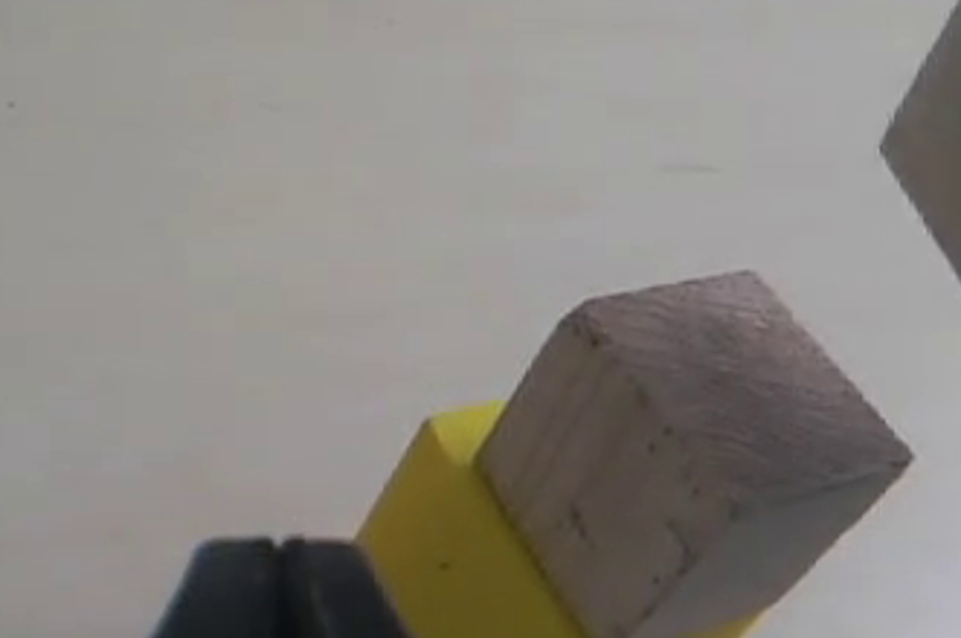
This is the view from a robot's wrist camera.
- Can I get the width of the small wood cube at 677,459?
(a) 69 mm
(b) 115 mm
- (a) 69 mm
